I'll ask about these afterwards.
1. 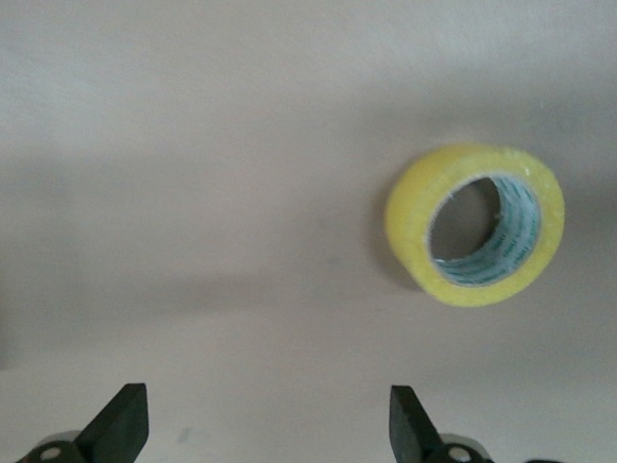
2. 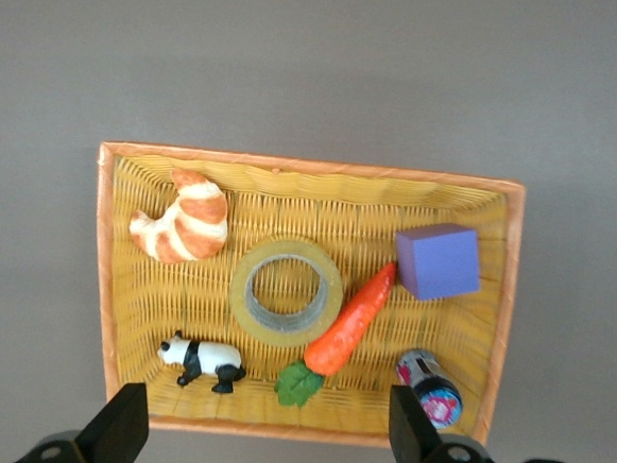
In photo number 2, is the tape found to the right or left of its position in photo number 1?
left
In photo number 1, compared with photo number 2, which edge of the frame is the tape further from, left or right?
left
